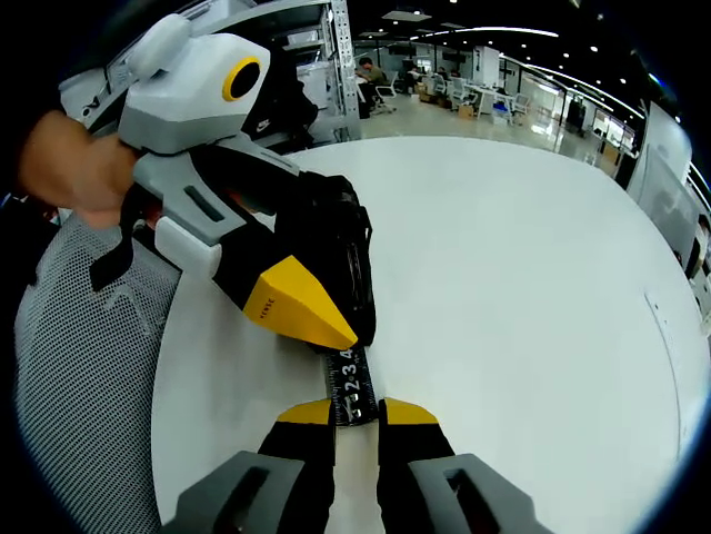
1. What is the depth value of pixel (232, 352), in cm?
15.2 cm
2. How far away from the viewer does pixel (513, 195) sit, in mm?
237 mm
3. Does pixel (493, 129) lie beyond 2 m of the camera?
yes
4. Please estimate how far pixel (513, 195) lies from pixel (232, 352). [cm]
34.4 cm
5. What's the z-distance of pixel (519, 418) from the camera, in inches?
4.1 in
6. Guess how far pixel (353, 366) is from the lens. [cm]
12.0 cm
